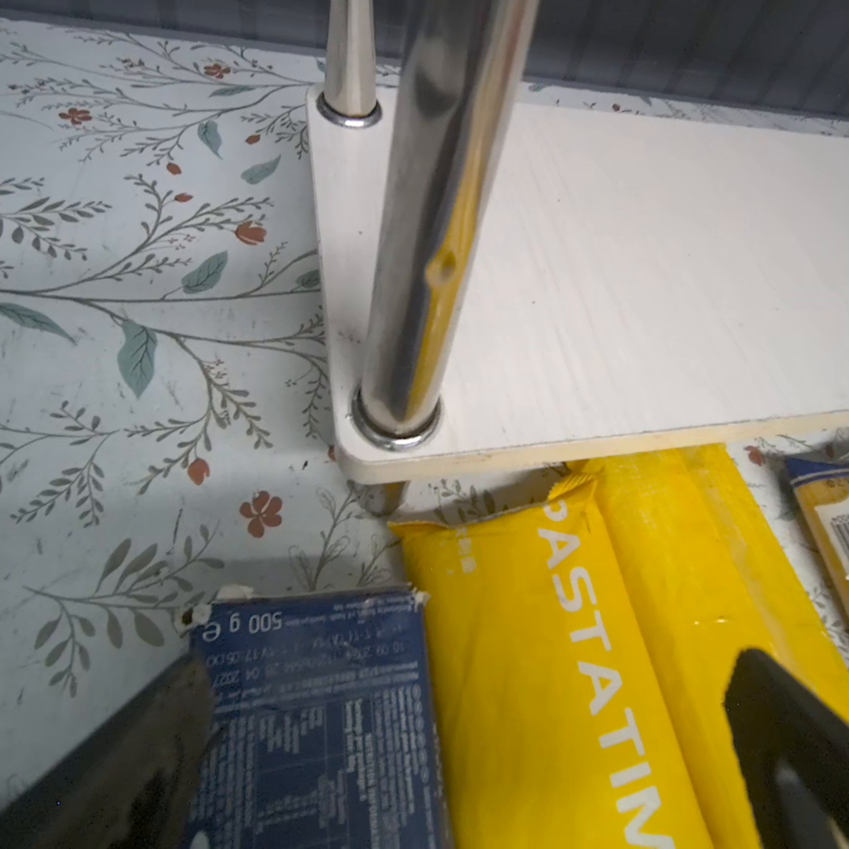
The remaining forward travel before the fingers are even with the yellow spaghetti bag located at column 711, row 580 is 9.0 cm.
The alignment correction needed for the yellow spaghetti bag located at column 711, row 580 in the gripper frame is 9.6 cm to the right and 7.3 cm down.
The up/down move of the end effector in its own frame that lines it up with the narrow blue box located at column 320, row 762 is 6.7 cm down.
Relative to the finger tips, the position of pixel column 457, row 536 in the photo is higher.
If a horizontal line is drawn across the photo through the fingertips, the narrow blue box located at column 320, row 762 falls below it.
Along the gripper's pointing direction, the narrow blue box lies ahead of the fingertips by 2.3 cm.
